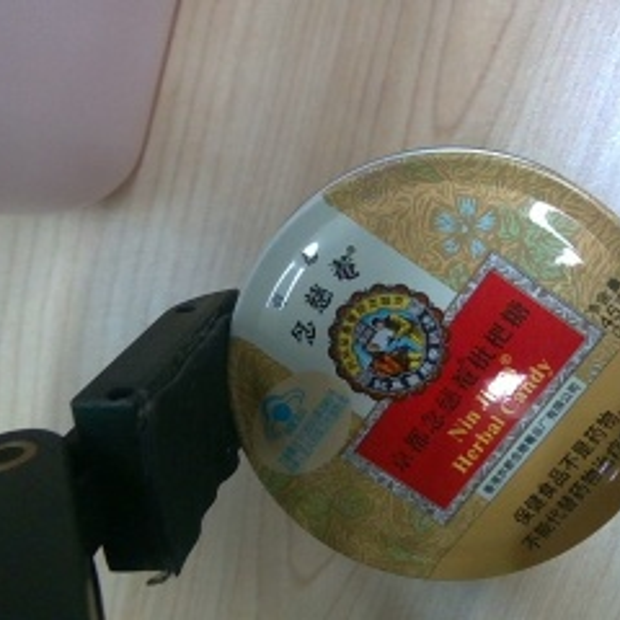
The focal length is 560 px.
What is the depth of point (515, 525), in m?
0.09
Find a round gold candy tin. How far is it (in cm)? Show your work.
Position in the image: (455, 344)
Opposite edges: (454, 151), (454, 577)
Size in the image = 577 - 151 = 426 px
Real size ≈ 6.7 cm
Distance from the camera = focal length · real size / size in the image = 560 · 6.7 / 426 = 8.8 cm
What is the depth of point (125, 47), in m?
0.11
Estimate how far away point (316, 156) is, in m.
0.13
